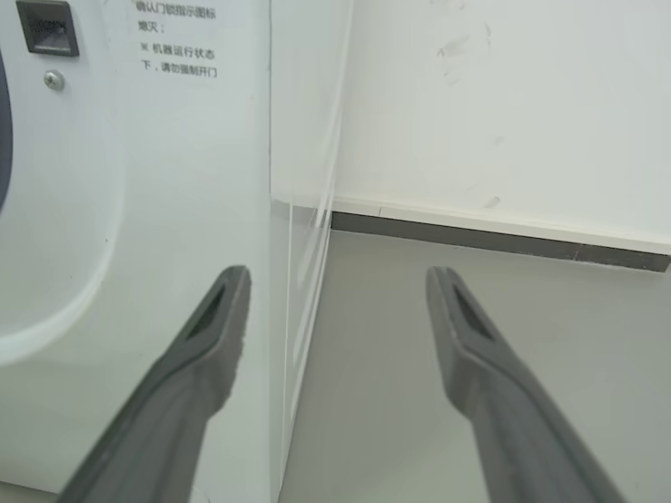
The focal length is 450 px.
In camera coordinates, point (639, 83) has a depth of 28.0 inches.
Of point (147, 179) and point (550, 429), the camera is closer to point (550, 429).
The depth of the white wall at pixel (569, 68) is 28.0 inches.
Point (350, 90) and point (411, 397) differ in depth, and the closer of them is point (411, 397).
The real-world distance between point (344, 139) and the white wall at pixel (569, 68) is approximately 15.1 inches.
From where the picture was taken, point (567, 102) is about 29.1 inches away.
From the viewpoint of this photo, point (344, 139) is 32.2 inches away.
